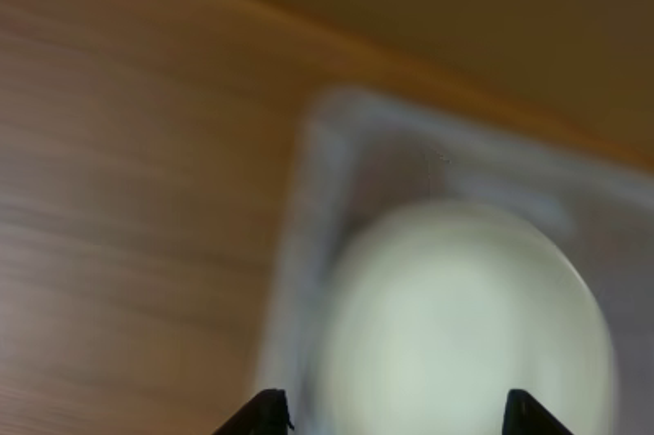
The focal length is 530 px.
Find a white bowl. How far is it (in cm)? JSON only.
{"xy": [461, 313], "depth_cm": 39.2}
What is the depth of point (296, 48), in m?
0.463
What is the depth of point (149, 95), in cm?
41.0
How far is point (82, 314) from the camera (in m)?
0.350
